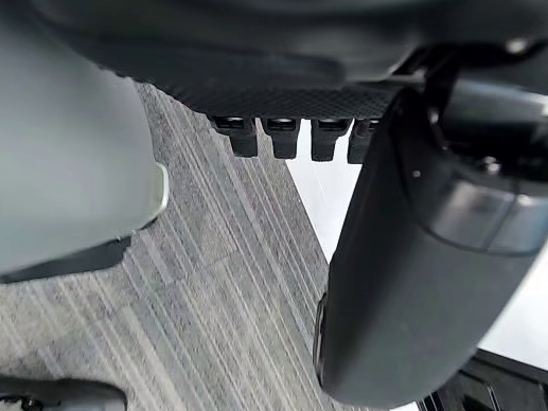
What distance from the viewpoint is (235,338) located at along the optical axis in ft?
1.799

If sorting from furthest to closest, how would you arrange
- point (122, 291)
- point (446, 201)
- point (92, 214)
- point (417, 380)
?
point (122, 291)
point (92, 214)
point (417, 380)
point (446, 201)

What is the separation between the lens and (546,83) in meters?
0.042

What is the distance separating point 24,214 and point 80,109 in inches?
1.41

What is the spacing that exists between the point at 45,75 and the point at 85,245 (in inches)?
3.18

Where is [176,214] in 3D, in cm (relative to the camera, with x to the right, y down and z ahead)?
(-15.6, 1.5, 53.4)

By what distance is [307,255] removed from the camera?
1.971 ft

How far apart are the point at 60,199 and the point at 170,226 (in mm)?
430

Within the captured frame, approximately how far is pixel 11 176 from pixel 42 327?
491 mm

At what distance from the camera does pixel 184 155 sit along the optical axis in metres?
0.546

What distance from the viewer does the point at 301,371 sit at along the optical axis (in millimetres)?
583

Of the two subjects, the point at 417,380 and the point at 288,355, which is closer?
the point at 417,380

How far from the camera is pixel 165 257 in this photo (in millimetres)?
525

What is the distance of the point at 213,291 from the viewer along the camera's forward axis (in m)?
0.543

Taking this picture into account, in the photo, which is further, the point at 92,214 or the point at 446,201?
the point at 92,214

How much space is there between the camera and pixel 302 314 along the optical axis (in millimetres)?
590

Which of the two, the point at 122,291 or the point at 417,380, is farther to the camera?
the point at 122,291

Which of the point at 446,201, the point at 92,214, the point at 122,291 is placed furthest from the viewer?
the point at 122,291

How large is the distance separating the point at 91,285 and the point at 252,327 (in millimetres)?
257

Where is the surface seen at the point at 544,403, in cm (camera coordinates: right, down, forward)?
(27.6, 20.3, 29.0)

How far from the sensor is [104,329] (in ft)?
1.624

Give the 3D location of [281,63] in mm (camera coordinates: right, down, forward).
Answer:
(1, -22, 49)

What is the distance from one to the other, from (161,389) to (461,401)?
1.477 ft
